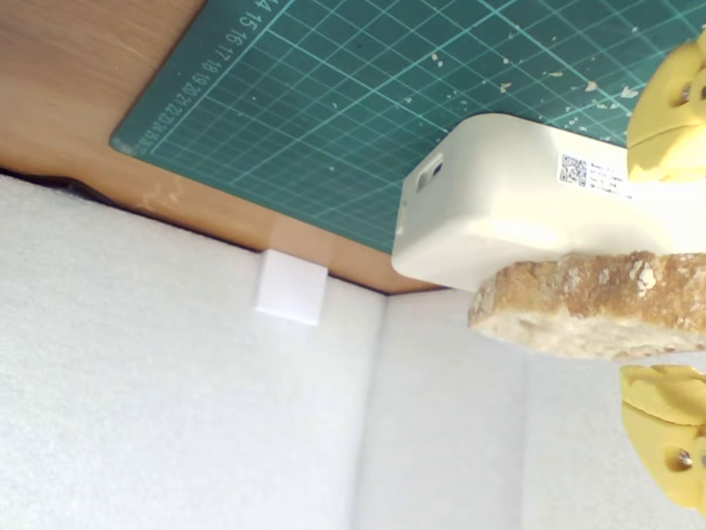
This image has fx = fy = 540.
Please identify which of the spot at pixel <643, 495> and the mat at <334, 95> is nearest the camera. mat at <334, 95>
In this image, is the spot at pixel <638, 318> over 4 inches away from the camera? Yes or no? Yes.
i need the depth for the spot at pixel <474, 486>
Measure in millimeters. 503
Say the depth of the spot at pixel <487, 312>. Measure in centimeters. 30.8
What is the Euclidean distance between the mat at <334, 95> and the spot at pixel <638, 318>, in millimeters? 172
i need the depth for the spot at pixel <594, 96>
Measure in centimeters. 24.5
